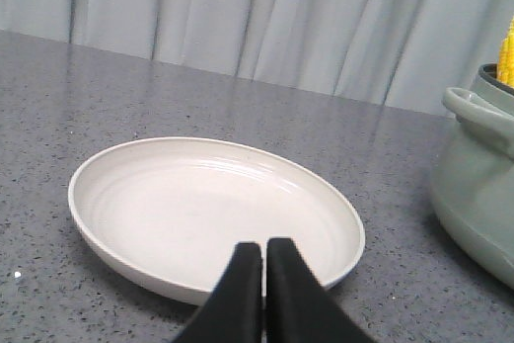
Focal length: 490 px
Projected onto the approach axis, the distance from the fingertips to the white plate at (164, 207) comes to 0.207 m.
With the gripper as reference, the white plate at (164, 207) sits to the left.
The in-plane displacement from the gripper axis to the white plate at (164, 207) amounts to 0.065 m to the left and 0.094 m down.
